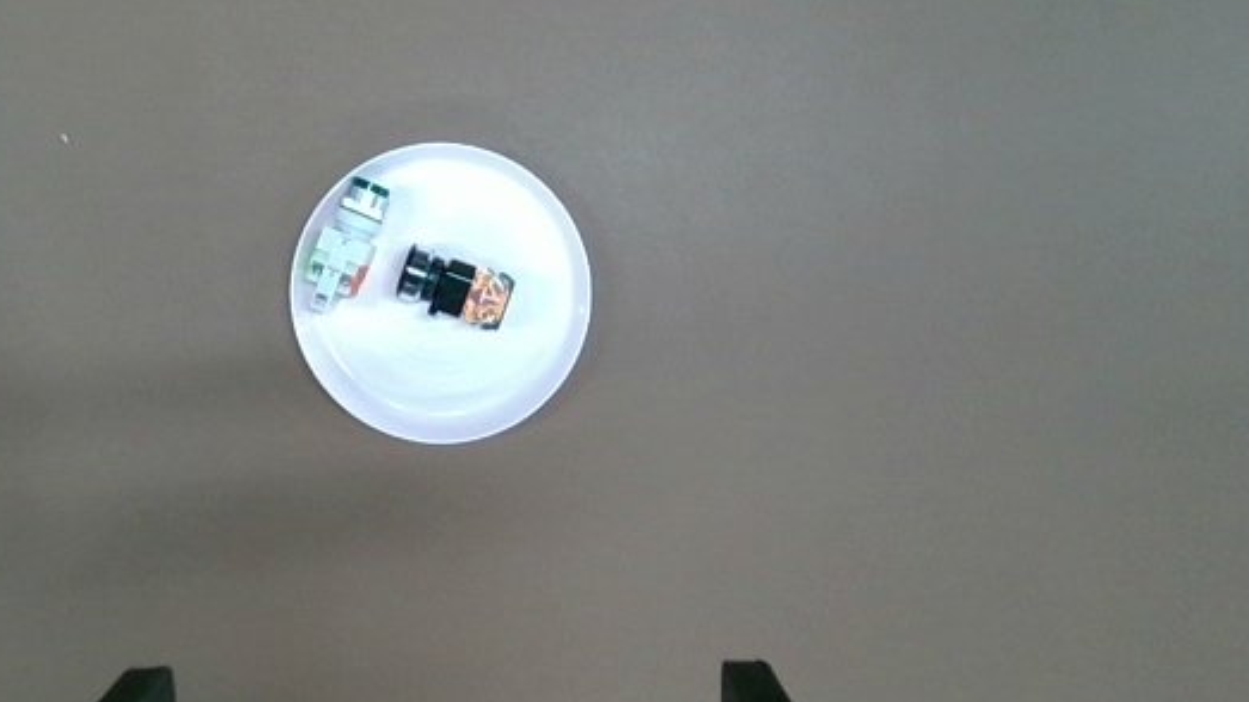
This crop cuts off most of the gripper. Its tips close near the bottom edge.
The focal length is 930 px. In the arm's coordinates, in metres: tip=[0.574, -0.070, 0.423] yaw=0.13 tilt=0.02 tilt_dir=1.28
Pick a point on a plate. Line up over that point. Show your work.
Plate: pixel (433, 378)
Spot straight below the gripper: (479, 375)
Gap right in the image ~ -0.029 m
Gap up in the image ~ 0.000 m
Image right, in the arm's axes = (cos(yaw), sin(yaw)) = (cos(0.13), sin(0.13)) = (0.992, 0.130)
Image up, in the arm's axes = (-sin(yaw), cos(yaw)) = (-0.130, 0.992)
Move = gap right * image right + gap up * image up = -0.029 * (0.992, 0.130) + 0.000 * (-0.130, 0.992) = (-0.029, -0.004) m
Goal = tip + move = (0.574, -0.070) + (-0.029, -0.004) = (0.545, -0.074) m
Distance to move = sqrt((-0.029)**2 + (-0.004)**2) = 0.029 m
Lined up before the move (within 0.02 m)? 0.029 >= 0.02, so no
